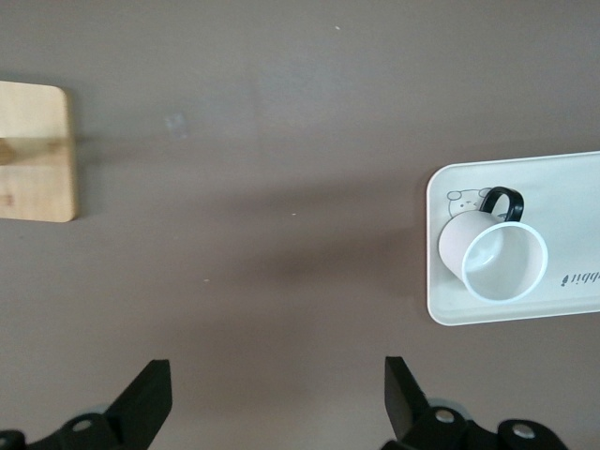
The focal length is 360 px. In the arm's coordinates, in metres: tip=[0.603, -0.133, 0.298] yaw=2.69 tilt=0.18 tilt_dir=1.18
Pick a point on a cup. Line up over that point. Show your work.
Cup: pixel (497, 257)
Going straight down, the gripper lands at: (292, 213)
Offset right in the image ≈ 0.268 m
Offset up in the image ≈ -0.062 m
Image right, in the arm's axes = (cos(yaw), sin(yaw)) = (cos(2.69), sin(2.69)) = (-0.900, 0.436)
Image up, in the arm's axes = (-sin(yaw), cos(yaw)) = (-0.436, -0.900)
Move = offset right × image right + offset up × image up = 0.268 × (-0.900, 0.436) + (-0.062) × (-0.436, -0.900) = (-0.214, 0.173) m
Target = tip + move = (0.603, -0.133) + (-0.214, 0.173) = (0.389, 0.040) m
Distance to move = √((-0.214)² + 0.173²) = 0.275 m
Lined up already (within 0.02 m)? 0.275 ≥ 0.02, so no
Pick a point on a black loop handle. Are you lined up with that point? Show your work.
Black loop handle: pixel (516, 199)
Going straight down, the gripper lands at: (292, 213)
Offset right in the image ≈ 0.244 m
Offset up in the image ≈ 0.027 m
Image right, in the arm's axes = (cos(yaw), sin(yaw)) = (cos(2.69), sin(2.69)) = (-0.900, 0.436)
Image up, in the arm's axes = (-sin(yaw), cos(yaw)) = (-0.436, -0.900)
Move = offset right × image right + offset up × image up = 0.244 × (-0.900, 0.436) + 0.027 × (-0.436, -0.900) = (-0.231, 0.082) m
Target = tip + move = (0.603, -0.133) + (-0.231, 0.082) = (0.372, -0.051) m
Distance to move = √((-0.231)² + 0.082²) = 0.245 m
Lined up (within 0.02 m)? 0.245 ≥ 0.02, so no
